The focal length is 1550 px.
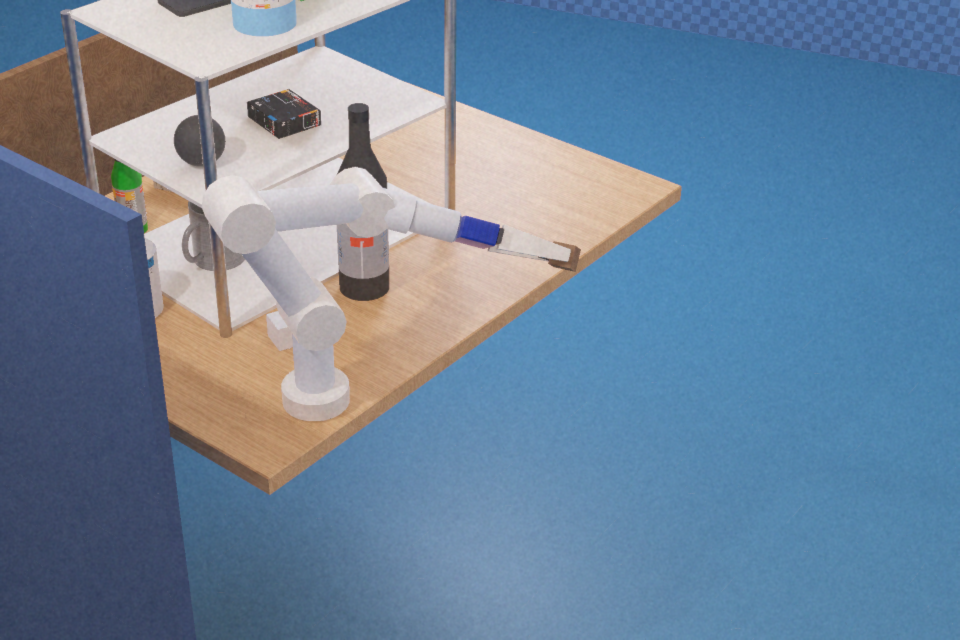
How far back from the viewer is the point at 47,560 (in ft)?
6.873

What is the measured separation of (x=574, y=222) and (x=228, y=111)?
0.578 m

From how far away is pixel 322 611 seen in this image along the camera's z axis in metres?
2.803

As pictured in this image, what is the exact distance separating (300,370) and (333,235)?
45.0cm

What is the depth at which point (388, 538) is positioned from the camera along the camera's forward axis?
2963mm

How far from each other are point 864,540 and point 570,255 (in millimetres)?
1149

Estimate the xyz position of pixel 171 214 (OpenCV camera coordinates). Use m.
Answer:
(-0.500, -0.171, 2.510)

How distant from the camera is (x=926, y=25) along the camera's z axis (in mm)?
4623

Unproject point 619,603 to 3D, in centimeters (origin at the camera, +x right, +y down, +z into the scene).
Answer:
(25.5, 51.7, 282.9)

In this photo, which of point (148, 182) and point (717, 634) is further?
point (717, 634)

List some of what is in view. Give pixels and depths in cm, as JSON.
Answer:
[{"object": "box", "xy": [284, 113], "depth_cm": 230.3}]

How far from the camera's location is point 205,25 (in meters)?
2.141

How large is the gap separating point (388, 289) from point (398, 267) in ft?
0.219

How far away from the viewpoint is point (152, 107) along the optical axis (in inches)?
111.59

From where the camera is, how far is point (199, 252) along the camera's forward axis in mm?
2352

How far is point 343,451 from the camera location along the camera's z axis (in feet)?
10.419

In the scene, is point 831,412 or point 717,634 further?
point 831,412
